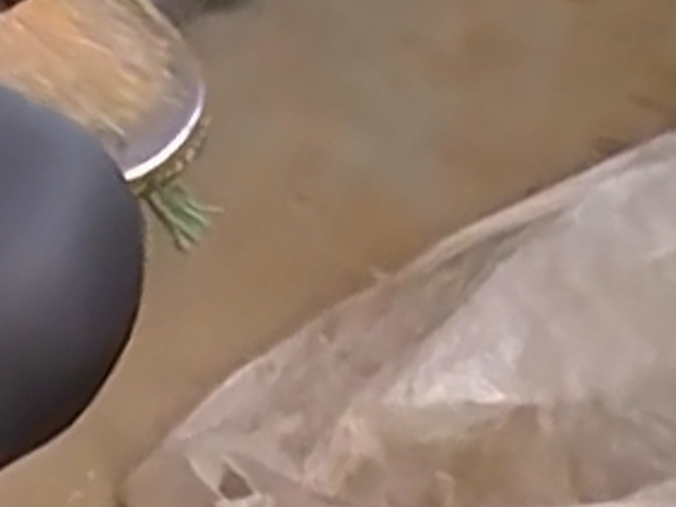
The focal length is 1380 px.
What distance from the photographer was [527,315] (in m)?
0.71

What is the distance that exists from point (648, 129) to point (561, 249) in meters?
0.16

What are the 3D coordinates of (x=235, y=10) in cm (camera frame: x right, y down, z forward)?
(-6.9, -16.4, 92.4)

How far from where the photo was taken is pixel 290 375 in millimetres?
764

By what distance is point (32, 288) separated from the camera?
0.46 m

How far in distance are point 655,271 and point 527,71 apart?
0.630 ft

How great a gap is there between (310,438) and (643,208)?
231 millimetres

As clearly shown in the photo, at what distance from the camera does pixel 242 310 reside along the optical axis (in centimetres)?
79.9

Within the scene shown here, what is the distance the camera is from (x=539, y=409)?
2.309ft

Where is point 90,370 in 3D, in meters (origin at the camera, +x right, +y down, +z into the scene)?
(-0.083, 0.039, 0.470)

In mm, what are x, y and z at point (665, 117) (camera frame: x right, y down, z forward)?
(205, -86, 861)

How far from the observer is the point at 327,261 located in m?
0.81

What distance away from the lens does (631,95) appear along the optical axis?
0.87m

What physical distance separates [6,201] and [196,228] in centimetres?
36.4

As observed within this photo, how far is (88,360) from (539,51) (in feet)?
1.68

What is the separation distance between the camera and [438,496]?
0.73 metres

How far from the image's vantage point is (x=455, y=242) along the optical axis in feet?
2.61
